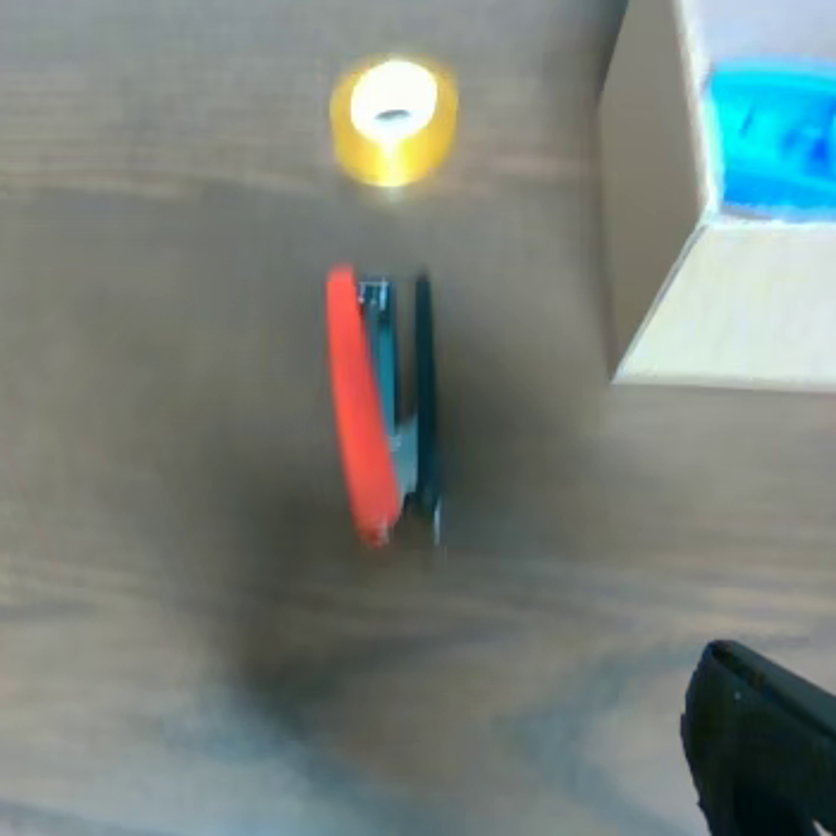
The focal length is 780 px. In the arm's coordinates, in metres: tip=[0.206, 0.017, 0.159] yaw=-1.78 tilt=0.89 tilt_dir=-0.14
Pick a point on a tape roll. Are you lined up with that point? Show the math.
Tape roll: at (395, 96)
Where the gripper would land if it went straight down: (353, 734)
Offset right in the picture ≈ 0.020 m
Offset up in the picture ≈ 0.250 m
Picture right, in the arm's axes = (cos(yaw), sin(yaw)) = (cos(-1.78), sin(-1.78)) = (-0.208, -0.978)
Picture up, in the arm's axes = (-sin(yaw), cos(yaw)) = (0.978, -0.208)
Move = offset right × picture right + offset up × picture up = 0.020 × (-0.208, -0.978) + 0.250 × (0.978, -0.208) = (0.240, -0.072) m
New position = tip + move = (0.206, 0.017) + (0.240, -0.072) = (0.446, -0.055) m
Length of the move = √(0.240² + (-0.072)²) = 0.251 m
Lined up (within 0.02 m)? 0.251 ≥ 0.02, so no
